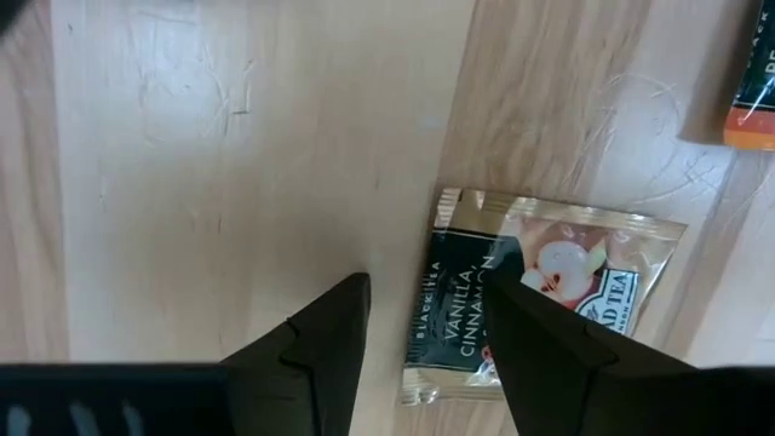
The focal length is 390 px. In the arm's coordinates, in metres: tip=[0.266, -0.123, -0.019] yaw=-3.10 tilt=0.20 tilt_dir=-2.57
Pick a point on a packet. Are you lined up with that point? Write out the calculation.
Packet: at (585, 253)
Going straight down, the gripper lands at: (426, 290)
Offset right in the image ≈ 0.041 m
Offset up in the image ≈ 0.010 m
Image right, in the arm's axes = (cos(yaw), sin(yaw)) = (cos(-3.10), sin(-3.10)) = (-0.999, -0.042)
Image up, in the arm's axes = (-sin(yaw), cos(yaw)) = (0.042, -0.999)
Move = offset right · image right + offset up · image up = 0.041 · (-0.999, -0.042) + 0.010 · (0.042, -0.999) = (-0.041, -0.012) m
Target = tip + move = (0.266, -0.123) + (-0.041, -0.012) = (0.225, -0.135) m
Length of the move = √((-0.041)² + (-0.012)²) = 0.043 m
Lined up (within 0.02 m)? 0.043 ≥ 0.02, so no
